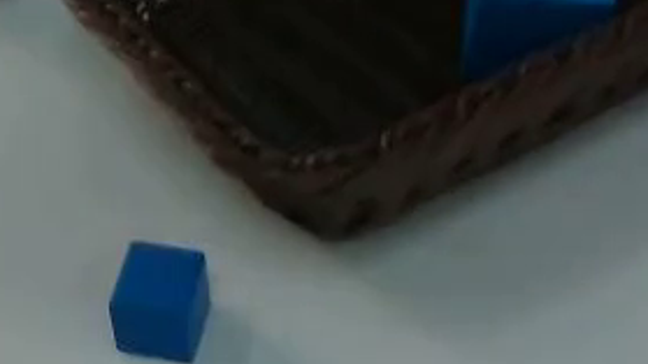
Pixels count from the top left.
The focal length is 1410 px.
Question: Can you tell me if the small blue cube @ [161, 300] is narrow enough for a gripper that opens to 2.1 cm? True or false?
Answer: False.

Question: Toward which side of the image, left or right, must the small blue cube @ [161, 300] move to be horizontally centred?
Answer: right

